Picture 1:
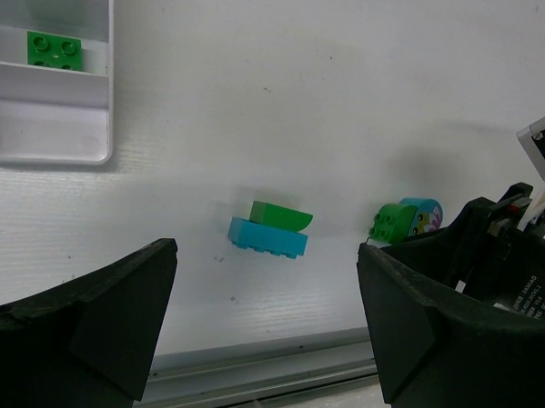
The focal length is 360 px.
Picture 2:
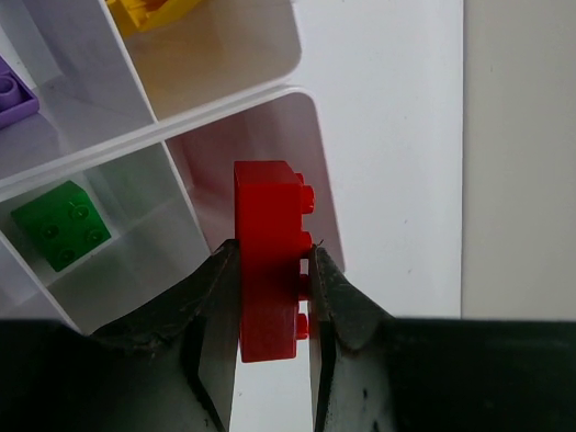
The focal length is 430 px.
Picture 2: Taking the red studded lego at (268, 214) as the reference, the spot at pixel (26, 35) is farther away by 5.4 centimetres.
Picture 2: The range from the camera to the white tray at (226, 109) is 13.4 centimetres.
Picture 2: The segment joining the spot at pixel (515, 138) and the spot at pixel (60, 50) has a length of 50.4 centimetres.
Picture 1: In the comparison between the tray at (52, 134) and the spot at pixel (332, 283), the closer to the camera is the tray at (52, 134).
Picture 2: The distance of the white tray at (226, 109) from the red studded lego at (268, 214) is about 3.5 centimetres.
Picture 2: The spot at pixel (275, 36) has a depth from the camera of 13.8 centimetres.
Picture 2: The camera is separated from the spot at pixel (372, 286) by 49.5 centimetres.
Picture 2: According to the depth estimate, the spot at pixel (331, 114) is 36.3 centimetres from the camera.
